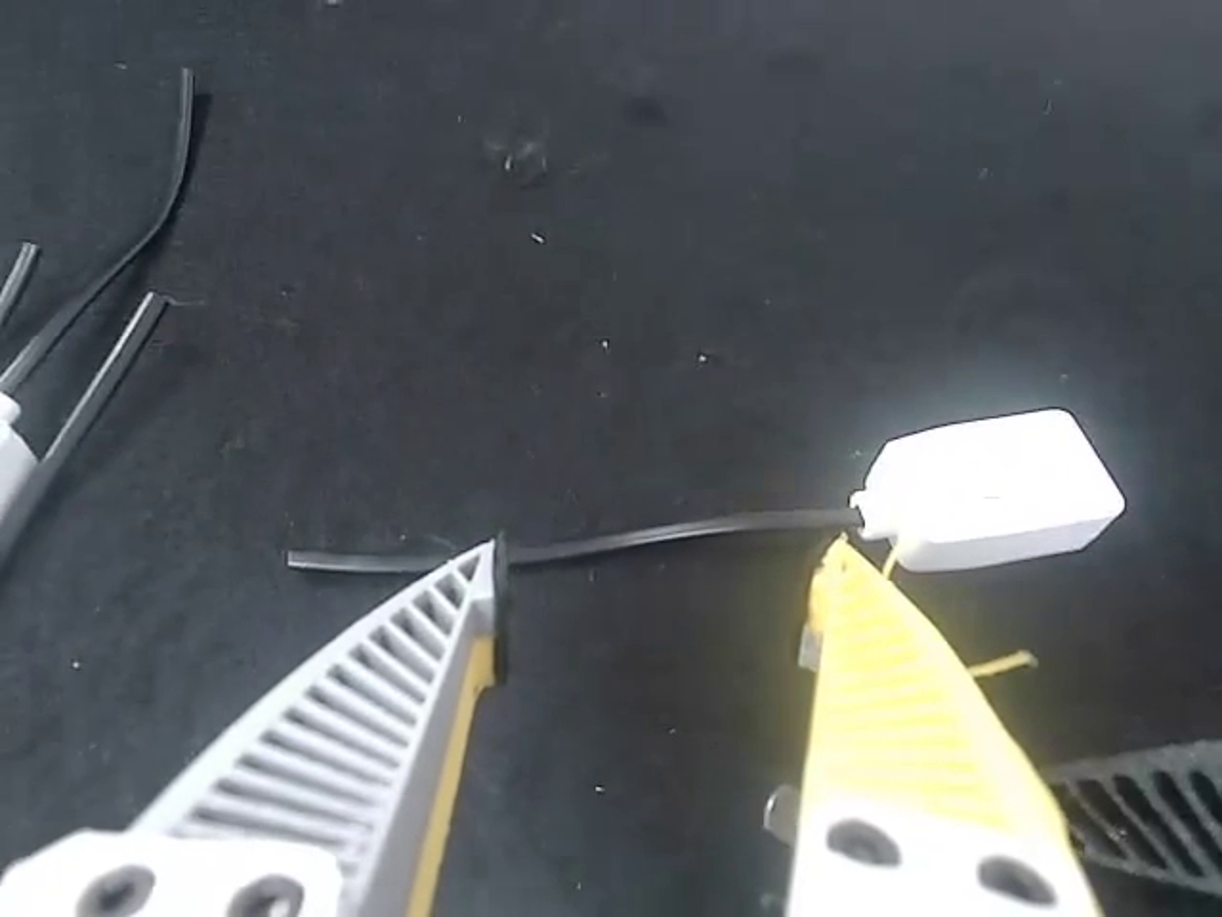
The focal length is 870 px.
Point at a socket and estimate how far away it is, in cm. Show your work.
Position in the image: (993, 490)
Edge pixels: (860, 513), (1108, 472)
Apparent size = √((1108 − 860)² + (513 − 472)²) = 251 px
Real size ≈ 5.6 cm
Depth = focal length × real size ÷ apparent size = 870 × 5.6 ÷ 251 = 19.4 cm
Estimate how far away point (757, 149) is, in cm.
29.1
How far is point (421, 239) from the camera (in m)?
0.263
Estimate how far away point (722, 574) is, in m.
0.204
